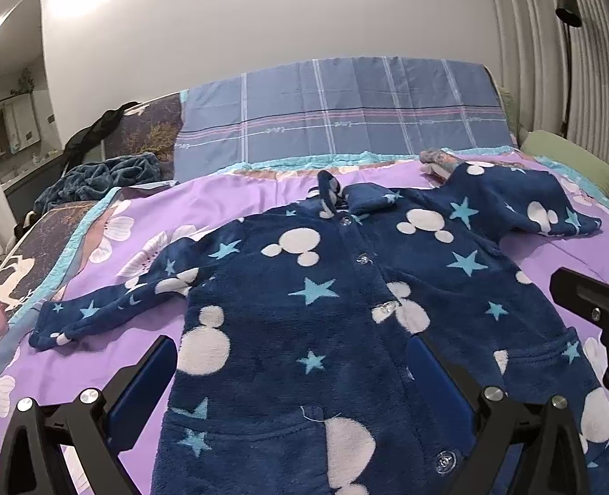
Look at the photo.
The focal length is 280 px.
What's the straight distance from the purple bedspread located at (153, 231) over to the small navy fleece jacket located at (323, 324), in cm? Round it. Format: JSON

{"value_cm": 52}

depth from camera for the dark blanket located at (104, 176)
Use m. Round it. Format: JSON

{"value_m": 0.88}

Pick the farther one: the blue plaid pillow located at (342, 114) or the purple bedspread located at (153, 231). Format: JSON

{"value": "blue plaid pillow"}

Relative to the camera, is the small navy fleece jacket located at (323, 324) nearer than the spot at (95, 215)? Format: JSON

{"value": true}

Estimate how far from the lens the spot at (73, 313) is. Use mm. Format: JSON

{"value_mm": 365}

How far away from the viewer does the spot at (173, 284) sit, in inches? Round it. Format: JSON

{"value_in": 13}

